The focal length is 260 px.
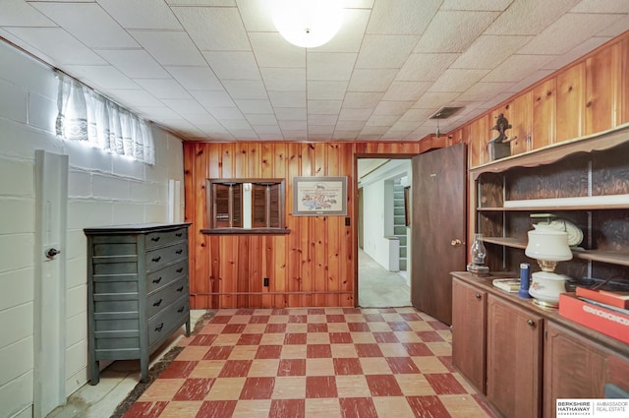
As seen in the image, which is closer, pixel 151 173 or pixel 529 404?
pixel 529 404

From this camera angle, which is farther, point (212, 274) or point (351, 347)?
point (212, 274)

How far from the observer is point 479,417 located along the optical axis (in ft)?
5.58

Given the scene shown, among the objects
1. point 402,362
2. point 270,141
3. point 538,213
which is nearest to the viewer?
point 538,213

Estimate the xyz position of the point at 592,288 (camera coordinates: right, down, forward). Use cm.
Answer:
(144, 41, 136)

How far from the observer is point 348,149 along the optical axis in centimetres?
372

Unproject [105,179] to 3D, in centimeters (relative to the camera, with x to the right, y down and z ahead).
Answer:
(-181, -26, 227)

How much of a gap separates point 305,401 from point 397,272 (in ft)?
14.3

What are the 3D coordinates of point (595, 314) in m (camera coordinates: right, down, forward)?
(1.26, 0.47, 1.18)

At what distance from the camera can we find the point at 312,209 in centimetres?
370

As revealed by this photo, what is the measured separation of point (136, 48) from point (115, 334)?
2.04m

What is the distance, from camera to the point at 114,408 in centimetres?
179

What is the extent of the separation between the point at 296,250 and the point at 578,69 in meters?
3.17

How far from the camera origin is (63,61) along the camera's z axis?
67.1 inches

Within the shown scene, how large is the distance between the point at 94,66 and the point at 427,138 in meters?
3.43

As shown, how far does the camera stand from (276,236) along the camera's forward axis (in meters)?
3.69

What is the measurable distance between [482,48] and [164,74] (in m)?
2.08

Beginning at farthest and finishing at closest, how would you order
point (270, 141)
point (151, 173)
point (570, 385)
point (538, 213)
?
point (270, 141), point (151, 173), point (538, 213), point (570, 385)

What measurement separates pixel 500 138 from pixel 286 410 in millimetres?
2593

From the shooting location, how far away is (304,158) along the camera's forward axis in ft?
12.2

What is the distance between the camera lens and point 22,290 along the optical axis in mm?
1593

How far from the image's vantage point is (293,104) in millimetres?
2393

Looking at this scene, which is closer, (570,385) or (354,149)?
(570,385)
